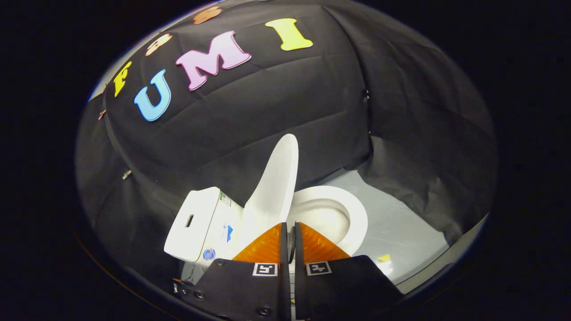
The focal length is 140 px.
Which of these two is further from the camera: the spot at (379, 227), the spot at (407, 146)? Answer in a sentence.
Seen from the camera, of the spot at (379, 227) and the spot at (407, 146) the further one is the spot at (379, 227).
Is the spot at (317, 110) set back farther from the camera than the spot at (367, 192)? Return a boolean.
False
What's the range from the camera to the spot at (337, 157)? Answer in centimetres. Tell me briefly.
The spot at (337, 157) sits 100.6 cm from the camera.
Calculate the distance from the spot at (317, 110) to the spot at (407, 146). Answer in centimetres. Answer in a sentence.
A straight line from the spot at (317, 110) to the spot at (407, 146) would be 59.8 cm long.
How far is the spot at (174, 197) to the spot at (337, 157)? Answer in centimetres. Answer in a sentence.
The straight-line distance between the spot at (174, 197) and the spot at (337, 157) is 143.4 cm.
Hey, which is nearer the camera, the spot at (174, 197) or the spot at (388, 225)? Answer in a sentence.
Weighing the spot at (174, 197) against the spot at (388, 225) for camera distance, the nearer is the spot at (388, 225).
